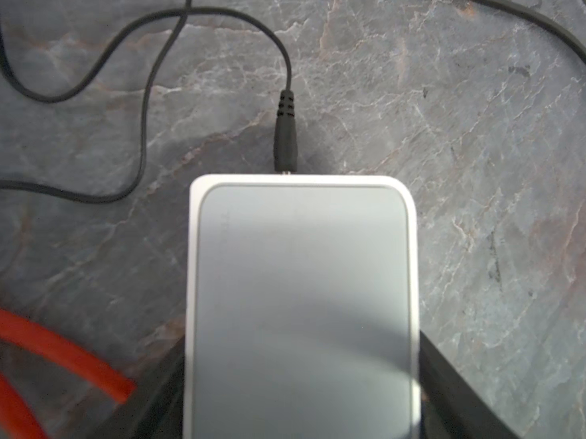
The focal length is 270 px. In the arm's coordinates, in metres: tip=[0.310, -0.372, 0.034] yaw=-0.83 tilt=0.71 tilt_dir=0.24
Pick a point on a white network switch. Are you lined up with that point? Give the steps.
White network switch: pixel (300, 291)
Going straight down, the gripper lands at: (293, 351)
Error right in the image ≈ -0.007 m, ignoring height (the point only appears right of the landing spot because of the viewpoint)
Error up in the image ≈ 0.022 m
Image right, in the arm's axes = (cos(yaw), sin(yaw)) = (cos(-0.83), sin(-0.83)) = (0.675, -0.738)
Image up, in the arm's axes = (-sin(yaw), cos(yaw)) = (0.738, 0.675)
Move = error right × image right + error up × image up = -0.007 × (0.675, -0.738) + 0.022 × (0.738, 0.675) = (0.012, 0.020) m
Target = tip + move = (0.310, -0.372) + (0.012, 0.020) = (0.322, -0.352) m
Distance to move = √(0.012² + 0.020²) = 0.023 m
Lined up (within 0.02 m)? 0.023 ≥ 0.02, so no
